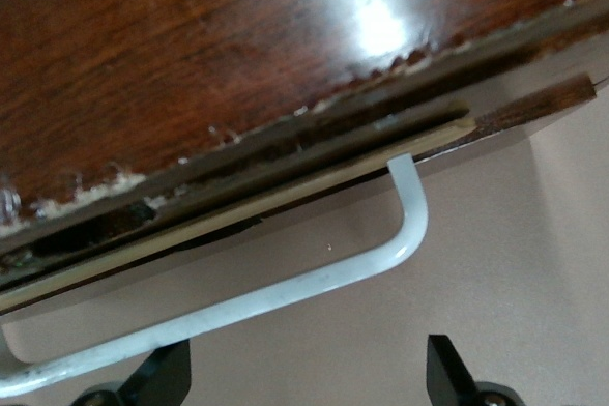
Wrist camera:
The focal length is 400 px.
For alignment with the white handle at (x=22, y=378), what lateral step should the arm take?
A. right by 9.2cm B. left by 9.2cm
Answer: B
